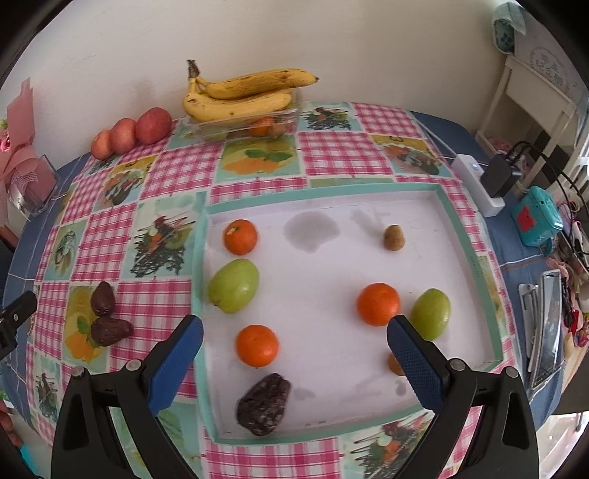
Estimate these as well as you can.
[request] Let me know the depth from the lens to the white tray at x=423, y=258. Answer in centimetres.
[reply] 22.5 cm
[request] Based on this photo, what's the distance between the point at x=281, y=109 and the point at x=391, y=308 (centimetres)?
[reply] 31.2 cm
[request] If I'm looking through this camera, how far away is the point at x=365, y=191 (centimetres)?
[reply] 24.4 cm
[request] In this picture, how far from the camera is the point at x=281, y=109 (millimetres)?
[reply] 298 mm
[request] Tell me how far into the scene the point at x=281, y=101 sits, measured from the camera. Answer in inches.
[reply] 11.3 in
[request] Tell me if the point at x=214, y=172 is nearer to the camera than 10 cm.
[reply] No
